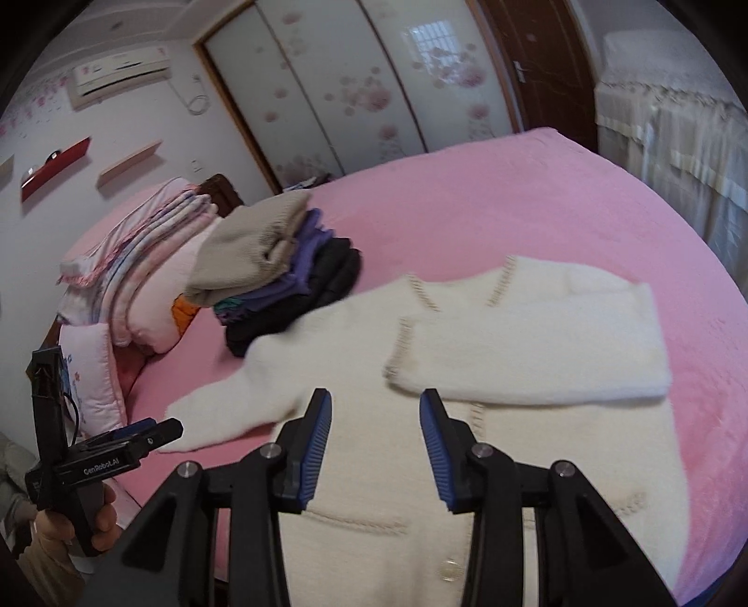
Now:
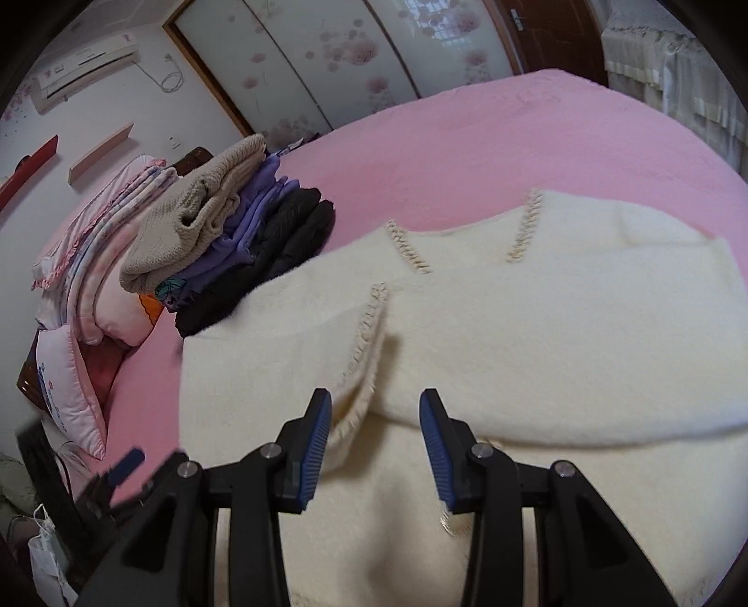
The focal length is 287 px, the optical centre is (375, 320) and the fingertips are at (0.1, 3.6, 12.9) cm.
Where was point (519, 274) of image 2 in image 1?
[497, 313]
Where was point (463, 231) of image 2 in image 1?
[460, 284]
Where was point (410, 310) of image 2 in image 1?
[424, 336]
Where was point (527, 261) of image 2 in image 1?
[502, 305]
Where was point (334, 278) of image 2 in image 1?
[368, 311]
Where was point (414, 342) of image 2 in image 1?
[428, 354]
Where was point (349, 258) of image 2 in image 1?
[380, 298]
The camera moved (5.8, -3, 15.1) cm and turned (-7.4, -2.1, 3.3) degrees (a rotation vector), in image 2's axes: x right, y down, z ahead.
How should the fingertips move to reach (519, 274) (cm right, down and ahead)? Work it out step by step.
Same point in image 1: (497, 313)
Lens distortion: too large to triangulate
Depth ≈ 24.0 cm
Right of the camera ≈ 13.4 cm
Down from the camera ≈ -4.3 cm
From the fingertips = (right, down, depth) − fingertips = (13.4, -4.3, 24.0) − (0.1, 3.6, 12.9) = (13.3, -7.9, 11.1) cm
If I closed now, would that point be between the fingertips? no
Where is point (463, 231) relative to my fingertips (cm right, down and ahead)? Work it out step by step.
Same point in image 1: (460, 284)
Lens distortion: small
Without the rotation = (460, 284) rotated by (7.4, 2.1, -3.3) degrees = (471, 239)
Parallax in x = 471 − 463 = 8 px, too small to triangulate
Depth ≈ 31.5 cm
Right of the camera ≈ 10.4 cm
Down from the camera ≈ -10.5 cm
From the fingertips = (right, down, depth) − fingertips = (10.4, -10.5, 31.5) − (0.1, 3.6, 12.9) = (10.3, -14.1, 18.6) cm
If I closed now, would that point be between the fingertips? no
